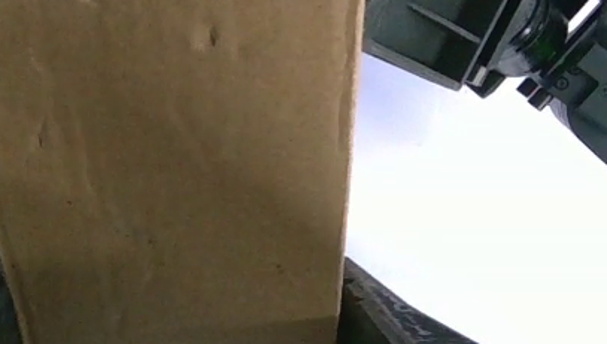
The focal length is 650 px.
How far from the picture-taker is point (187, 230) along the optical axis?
9.9 centimetres

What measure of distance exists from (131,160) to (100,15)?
22 mm

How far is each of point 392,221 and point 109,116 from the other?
67.2cm

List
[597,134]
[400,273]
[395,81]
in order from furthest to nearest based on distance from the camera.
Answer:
[400,273]
[395,81]
[597,134]

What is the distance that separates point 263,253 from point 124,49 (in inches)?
1.54

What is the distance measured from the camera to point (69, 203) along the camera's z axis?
9.5cm

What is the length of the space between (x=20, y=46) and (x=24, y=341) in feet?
0.194

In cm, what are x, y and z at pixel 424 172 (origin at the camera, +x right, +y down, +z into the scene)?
(12.8, 0.0, 72.4)

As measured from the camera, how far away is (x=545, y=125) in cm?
68.9

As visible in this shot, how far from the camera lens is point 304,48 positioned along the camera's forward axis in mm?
86

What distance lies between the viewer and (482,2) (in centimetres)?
29.4

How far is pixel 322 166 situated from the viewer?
0.313 feet

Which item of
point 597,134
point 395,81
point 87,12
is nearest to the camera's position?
point 87,12

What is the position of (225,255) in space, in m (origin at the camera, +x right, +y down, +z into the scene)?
(-0.013, 0.013, 0.102)

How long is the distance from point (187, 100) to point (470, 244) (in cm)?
68.5

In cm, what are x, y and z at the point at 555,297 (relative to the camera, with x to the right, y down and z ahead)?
(27.1, 13.7, 73.8)

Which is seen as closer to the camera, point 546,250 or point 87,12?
point 87,12

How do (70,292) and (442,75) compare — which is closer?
(70,292)

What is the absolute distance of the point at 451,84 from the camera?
0.312 metres

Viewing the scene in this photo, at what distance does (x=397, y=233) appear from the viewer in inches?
29.51

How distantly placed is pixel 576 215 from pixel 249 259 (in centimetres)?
67.2

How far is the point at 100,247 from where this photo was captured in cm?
10.0

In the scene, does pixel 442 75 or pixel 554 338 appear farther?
pixel 554 338
